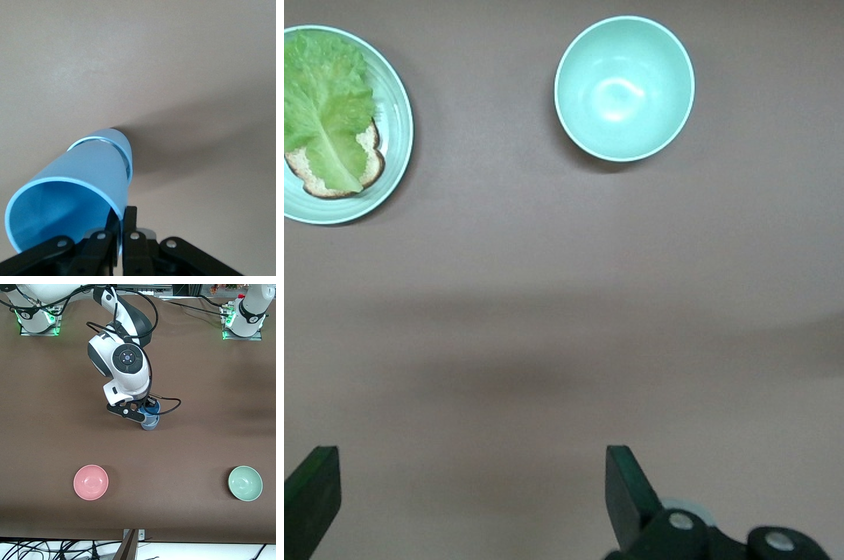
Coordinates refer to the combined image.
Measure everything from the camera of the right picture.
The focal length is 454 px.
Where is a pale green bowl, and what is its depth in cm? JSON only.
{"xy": [624, 89], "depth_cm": 47.2}
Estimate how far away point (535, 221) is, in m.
0.506
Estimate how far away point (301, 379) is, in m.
0.538
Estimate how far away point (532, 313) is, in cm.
52.3
